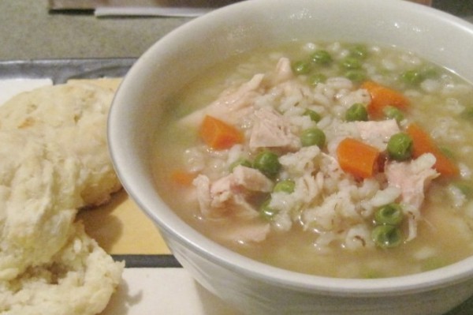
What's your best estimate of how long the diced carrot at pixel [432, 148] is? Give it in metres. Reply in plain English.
Probably 0.020 meters.
